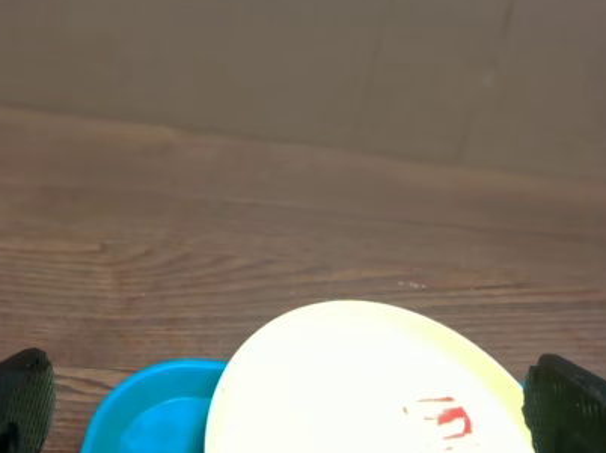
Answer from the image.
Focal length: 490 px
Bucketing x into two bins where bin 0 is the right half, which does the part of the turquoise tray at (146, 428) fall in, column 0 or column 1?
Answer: Column 1
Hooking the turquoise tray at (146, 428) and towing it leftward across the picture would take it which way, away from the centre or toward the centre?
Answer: Away from the centre
